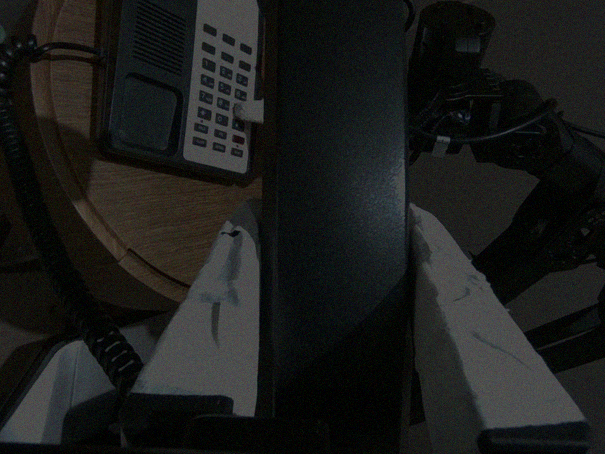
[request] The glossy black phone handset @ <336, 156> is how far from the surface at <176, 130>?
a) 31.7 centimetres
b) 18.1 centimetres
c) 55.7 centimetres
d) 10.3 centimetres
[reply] a
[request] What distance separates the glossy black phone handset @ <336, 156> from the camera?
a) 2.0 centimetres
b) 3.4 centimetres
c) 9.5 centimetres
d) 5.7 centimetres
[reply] c
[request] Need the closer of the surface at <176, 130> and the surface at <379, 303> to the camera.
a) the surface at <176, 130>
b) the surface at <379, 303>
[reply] b
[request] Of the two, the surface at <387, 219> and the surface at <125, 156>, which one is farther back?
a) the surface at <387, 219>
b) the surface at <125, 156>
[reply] b
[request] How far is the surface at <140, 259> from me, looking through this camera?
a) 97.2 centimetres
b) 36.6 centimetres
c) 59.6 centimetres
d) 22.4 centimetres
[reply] b
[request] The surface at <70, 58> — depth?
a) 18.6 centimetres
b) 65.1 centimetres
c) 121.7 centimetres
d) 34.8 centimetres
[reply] d
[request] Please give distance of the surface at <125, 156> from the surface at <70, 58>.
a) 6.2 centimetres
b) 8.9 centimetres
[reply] b
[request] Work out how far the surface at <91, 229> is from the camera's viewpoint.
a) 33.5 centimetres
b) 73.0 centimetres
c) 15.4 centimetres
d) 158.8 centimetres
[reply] a
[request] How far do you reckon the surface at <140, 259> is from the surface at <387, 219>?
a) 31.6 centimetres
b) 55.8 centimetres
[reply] a
